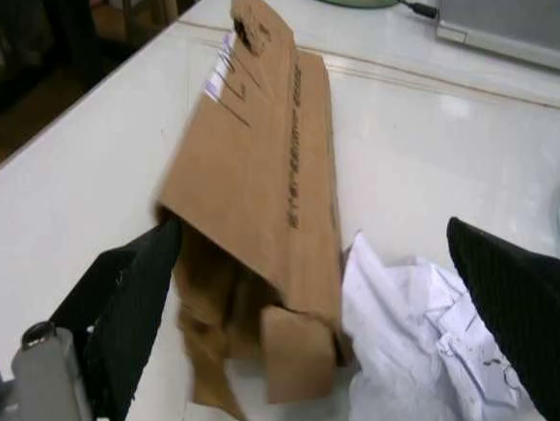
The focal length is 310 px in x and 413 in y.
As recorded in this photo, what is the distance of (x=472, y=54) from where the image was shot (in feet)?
1.228

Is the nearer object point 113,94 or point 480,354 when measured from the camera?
point 480,354

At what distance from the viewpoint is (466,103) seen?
313 millimetres

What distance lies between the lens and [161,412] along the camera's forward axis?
145 millimetres

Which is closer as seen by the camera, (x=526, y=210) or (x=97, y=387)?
(x=97, y=387)

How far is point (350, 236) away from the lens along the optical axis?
0.692 ft

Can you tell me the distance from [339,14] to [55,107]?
164.9 centimetres

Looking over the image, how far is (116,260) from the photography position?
8.6 cm

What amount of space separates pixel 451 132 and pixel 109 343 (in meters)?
0.300

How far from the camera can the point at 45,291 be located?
0.175 meters

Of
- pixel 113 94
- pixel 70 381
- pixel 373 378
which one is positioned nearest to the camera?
pixel 70 381

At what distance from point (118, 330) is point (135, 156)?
188mm

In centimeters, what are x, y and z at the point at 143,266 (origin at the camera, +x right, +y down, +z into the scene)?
(-3.9, 1.2, 8.9)

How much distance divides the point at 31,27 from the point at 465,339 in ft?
6.872

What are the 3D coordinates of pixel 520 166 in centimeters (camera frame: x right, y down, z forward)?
(20.6, -2.8, 26.4)

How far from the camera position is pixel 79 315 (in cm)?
7.1

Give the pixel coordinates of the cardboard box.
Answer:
(266,189)

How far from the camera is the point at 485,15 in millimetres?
403
